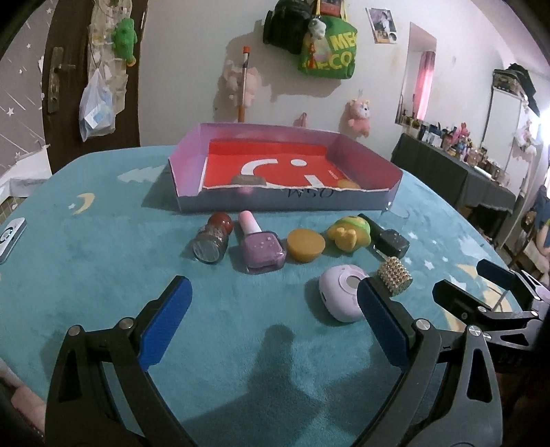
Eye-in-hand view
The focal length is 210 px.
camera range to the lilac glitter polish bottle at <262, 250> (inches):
7.1
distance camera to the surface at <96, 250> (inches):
6.6
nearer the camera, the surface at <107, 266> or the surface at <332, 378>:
surface at <332, 378>
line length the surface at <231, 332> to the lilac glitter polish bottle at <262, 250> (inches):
2.9
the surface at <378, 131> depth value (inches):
50.5
